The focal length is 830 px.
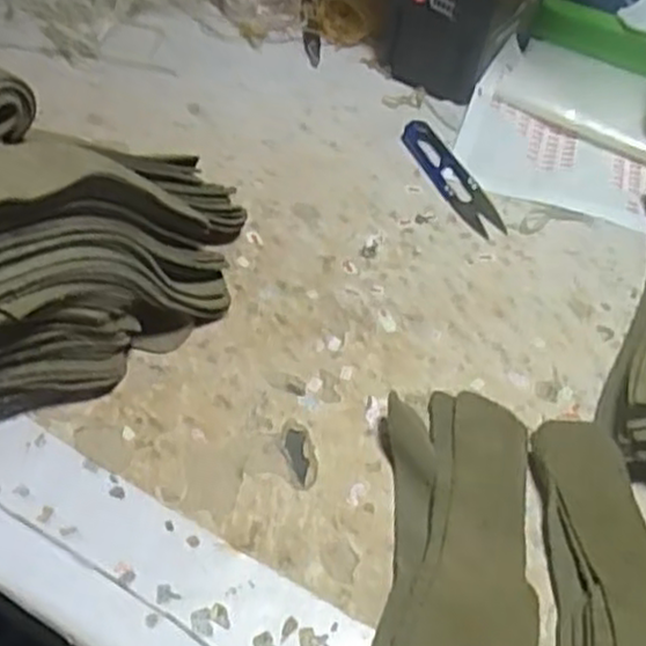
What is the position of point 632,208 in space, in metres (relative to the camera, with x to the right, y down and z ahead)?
(0.190, -0.071, 0.506)

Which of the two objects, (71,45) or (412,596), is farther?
(71,45)

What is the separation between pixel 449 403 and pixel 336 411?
0.05 metres

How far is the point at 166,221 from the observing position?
393mm

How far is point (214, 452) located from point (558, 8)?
16.93 inches

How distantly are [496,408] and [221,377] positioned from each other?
0.13 meters

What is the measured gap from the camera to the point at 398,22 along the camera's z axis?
0.56 meters

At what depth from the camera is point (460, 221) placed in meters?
0.49

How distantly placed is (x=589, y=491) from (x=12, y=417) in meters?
0.25

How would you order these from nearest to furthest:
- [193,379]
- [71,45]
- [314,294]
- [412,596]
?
[412,596] < [193,379] < [314,294] < [71,45]

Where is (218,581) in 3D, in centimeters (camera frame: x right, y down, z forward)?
(-4.2, 10.1, 33.1)

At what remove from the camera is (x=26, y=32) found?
1.912 feet

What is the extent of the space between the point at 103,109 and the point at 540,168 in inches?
11.16

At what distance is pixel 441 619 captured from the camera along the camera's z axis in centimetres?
31.2

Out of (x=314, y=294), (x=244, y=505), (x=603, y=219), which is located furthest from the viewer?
(x=603, y=219)

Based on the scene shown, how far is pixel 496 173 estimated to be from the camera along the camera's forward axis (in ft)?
1.72

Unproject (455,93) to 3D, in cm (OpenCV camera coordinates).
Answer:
(9.0, -15.8, 55.7)

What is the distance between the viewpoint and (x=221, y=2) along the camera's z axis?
62.6cm

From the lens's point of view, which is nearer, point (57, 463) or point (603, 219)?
point (57, 463)

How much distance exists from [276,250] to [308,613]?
8.05 inches

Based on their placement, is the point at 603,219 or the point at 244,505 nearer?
the point at 244,505

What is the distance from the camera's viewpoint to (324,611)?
0.33 metres

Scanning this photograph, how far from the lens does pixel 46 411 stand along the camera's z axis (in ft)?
1.22
